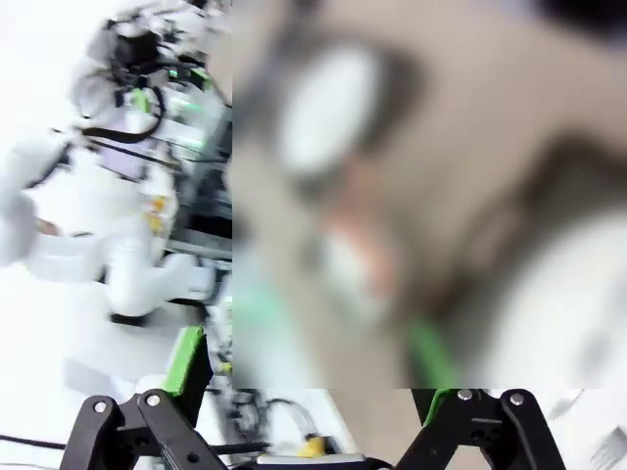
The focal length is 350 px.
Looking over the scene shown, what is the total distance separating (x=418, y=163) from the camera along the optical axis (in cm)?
44.3

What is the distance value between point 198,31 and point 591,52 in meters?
3.721

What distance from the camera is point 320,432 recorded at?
0.668 meters

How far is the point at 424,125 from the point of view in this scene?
0.446 meters

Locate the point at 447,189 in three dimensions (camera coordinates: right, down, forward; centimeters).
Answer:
(15.7, -6.1, 40.2)

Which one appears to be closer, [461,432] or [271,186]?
[461,432]

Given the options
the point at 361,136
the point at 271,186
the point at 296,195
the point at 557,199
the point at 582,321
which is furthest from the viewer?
the point at 271,186

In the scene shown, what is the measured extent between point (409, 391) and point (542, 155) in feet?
0.995

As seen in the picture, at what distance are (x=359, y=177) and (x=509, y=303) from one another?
0.963 feet

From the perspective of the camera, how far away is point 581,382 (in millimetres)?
236

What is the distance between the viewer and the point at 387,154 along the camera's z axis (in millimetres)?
490

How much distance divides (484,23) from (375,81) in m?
0.206

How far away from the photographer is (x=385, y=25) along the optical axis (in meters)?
0.550

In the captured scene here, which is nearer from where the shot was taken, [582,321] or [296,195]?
[582,321]

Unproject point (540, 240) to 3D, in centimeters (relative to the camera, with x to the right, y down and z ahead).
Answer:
(22.2, -0.1, 30.2)

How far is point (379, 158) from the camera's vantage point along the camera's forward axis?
502 mm

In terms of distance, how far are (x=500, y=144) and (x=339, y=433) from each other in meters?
0.586

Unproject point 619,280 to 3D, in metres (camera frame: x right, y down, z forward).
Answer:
(0.270, 0.035, 0.230)

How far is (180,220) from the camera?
2.001m

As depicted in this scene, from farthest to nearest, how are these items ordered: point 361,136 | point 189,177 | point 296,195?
point 189,177 → point 296,195 → point 361,136

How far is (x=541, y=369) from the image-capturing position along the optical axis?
0.883 ft

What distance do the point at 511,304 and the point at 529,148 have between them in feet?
0.548

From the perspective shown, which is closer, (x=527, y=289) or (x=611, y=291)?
(x=611, y=291)
